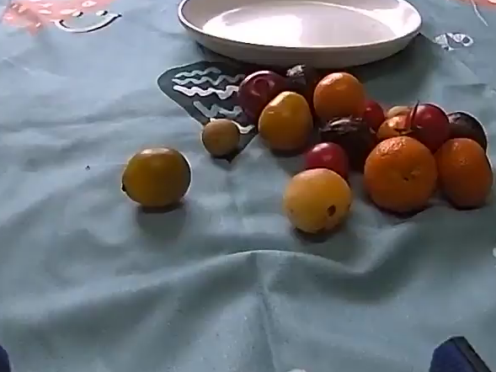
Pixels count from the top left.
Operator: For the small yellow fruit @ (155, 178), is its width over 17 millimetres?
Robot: Yes
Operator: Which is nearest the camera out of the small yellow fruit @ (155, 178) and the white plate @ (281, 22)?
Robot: The small yellow fruit
